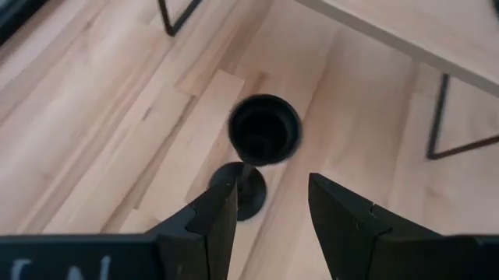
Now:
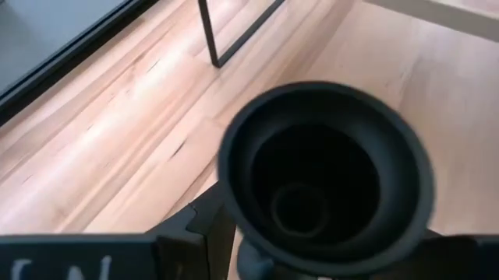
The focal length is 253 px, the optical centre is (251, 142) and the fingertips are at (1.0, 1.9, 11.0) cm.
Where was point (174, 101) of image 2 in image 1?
[135, 69]
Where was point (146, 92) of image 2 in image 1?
[105, 59]
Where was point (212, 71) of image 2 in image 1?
[167, 38]
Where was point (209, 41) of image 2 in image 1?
[161, 6]
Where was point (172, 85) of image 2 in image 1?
[131, 53]
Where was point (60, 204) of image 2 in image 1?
[44, 171]
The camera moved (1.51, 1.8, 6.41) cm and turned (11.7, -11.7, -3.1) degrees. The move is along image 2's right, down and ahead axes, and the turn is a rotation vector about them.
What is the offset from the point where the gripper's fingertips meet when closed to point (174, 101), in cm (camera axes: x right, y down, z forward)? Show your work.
Match in image 1: (135, 69)
Lens distortion: small
Corrected for the turn = (135, 69) rotated by (-11.7, 11.7, 3.1) degrees = (198, 121)
Parallax in x = 198 - 174 = 24 px
Pixels from centre = 198 - 251 = -53 px
Depth = (focal length * move right - pixels from centre * move ahead) / parallax = (253 * 1.51 - (-53) * 6.41) / 24 = (382.03 - (-339.73)) / 24 = 721.76 / 24 = 30.1 cm
Right of the camera = (x - centre x) * depth / focal length = (174 - 251) * 30.1 / 253 = -9.2 cm
Down from the camera = (y - centre y) * depth / focal length = (101 - 142) * 30.1 / 253 = -4.9 cm
From the fingertips = (right, down, depth) - fingertips = (-9.2, -4.9, 30.1) - (1.0, 1.9, 11.0) = (-10.2, -6.8, 19.1) cm
If I closed now, would that point be between the fingertips? no
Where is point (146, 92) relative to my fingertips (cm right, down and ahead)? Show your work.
Match in image 1: (105, 59)
Lens distortion: small
Corrected for the turn = (105, 59) rotated by (-11.7, 11.7, 3.1) degrees = (175, 113)
Parallax in x = 175 - 146 = 29 px
Pixels from centre = 175 - 251 = -76 px
Depth = (focal length * move right - pixels from centre * move ahead) / parallax = (253 * 1.51 - (-76) * 6.41) / 29 = (382.03 - (-487.16)) / 29 = 869.19 / 29 = 30.0 cm
Right of the camera: about -12.6 cm
Down from the camera: about -6.0 cm
From the fingertips = (right, down, depth) - fingertips = (-12.6, -6.0, 30.0) - (1.0, 1.9, 11.0) = (-13.6, -7.9, 19.0) cm
If I closed now, would that point be between the fingertips? no
